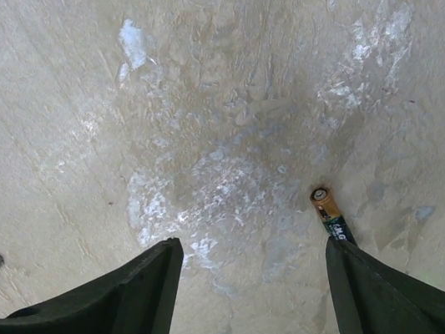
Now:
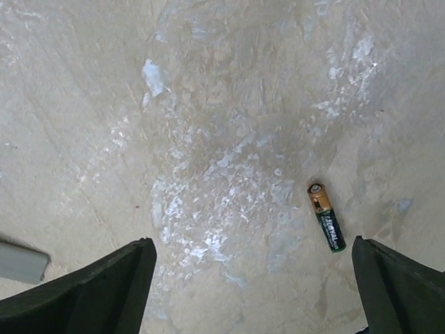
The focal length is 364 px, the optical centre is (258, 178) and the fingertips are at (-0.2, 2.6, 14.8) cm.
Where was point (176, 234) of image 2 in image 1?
[157, 236]
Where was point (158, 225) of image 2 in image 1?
[135, 226]
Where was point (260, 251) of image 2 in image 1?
[255, 259]
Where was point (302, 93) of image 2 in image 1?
[319, 75]
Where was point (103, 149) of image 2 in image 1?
[68, 131]
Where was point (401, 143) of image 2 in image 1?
[429, 141]
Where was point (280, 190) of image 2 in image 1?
[283, 190]
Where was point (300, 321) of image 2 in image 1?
out of view
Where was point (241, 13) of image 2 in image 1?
out of view
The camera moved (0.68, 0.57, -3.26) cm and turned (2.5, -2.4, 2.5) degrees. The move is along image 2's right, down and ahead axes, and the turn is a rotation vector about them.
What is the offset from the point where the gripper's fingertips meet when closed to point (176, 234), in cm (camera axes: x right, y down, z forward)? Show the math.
Match in image 1: (157, 236)
Lens distortion: small
Corrected for the turn = (157, 236) rotated by (-2.5, 2.4, -2.5) degrees = (175, 256)
Disparity in y = 256 - 234 = 22 px
Pixels from centre = 256 - 178 = 78 px
Depth = (focal length · move down - pixels from centre · move ahead) / disparity = (364 · 0.57 - 78 · (-3.26)) / 22 = (207.48 - (-254.28)) / 22 = 461.76 / 22 = 21.0 cm
Right of the camera = (x - centre x) · depth / focal length = (176 - 258) · 21.0 / 364 = -4.7 cm
Down from the camera = (y - centre y) · depth / focal length = (234 - 178) · 21.0 / 364 = 3.2 cm
Offset = (right, down, depth) - fingertips = (-4.7, 3.2, 21.0) - (-0.2, 2.6, 14.8) = (-4.5, 0.6, 6.2) cm
Is that point where the fingertips would close? no
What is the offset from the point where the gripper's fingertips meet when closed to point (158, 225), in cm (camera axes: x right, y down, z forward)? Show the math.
Match in image 1: (135, 226)
Lens distortion: small
Corrected for the turn = (135, 226) rotated by (-2.5, 2.4, -2.5) degrees = (153, 246)
Disparity in y = 246 - 225 = 21 px
Pixels from centre = 246 - 178 = 68 px
Depth = (focal length · move down - pixels from centre · move ahead) / disparity = (364 · 0.57 - 68 · (-3.26)) / 21 = (207.48 - (-221.68)) / 21 = 429.16 / 21 = 20.4 cm
Right of the camera = (x - centre x) · depth / focal length = (158 - 258) · 20.4 / 364 = -5.6 cm
Down from the camera = (y - centre y) · depth / focal length = (225 - 178) · 20.4 / 364 = 2.6 cm
Offset = (right, down, depth) - fingertips = (-5.6, 2.6, 20.4) - (-0.2, 2.6, 14.8) = (-5.4, 0.0, 5.6) cm
Is that point where the fingertips would close? no
